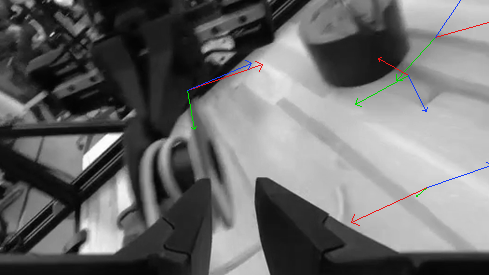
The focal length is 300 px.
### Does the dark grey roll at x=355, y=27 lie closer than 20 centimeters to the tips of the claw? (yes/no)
no

